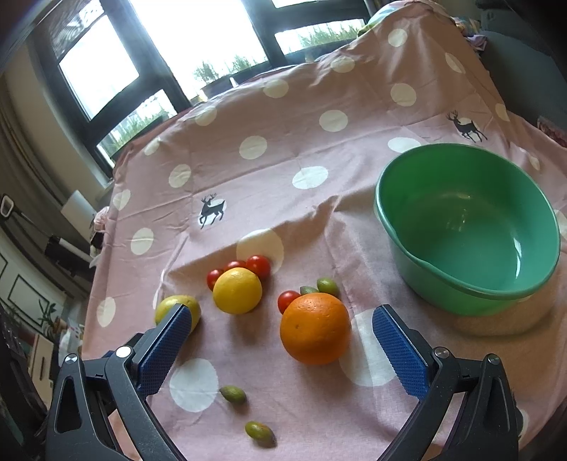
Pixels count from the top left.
How far is it from the point at 278,215 over to the orange at 314,328?
Answer: roughly 19.1 cm
How far off is the point at 228,110 from the point at 98,267?
Answer: roughly 49.3 cm
What's the range from the camera to the lemon at 237,290?
Answer: roughly 21.4 cm
More than 20 cm between the camera and the point at 98,267? Yes or no?
Answer: yes
Find the depth of the orange at 314,328.
Answer: roughly 15.0 cm
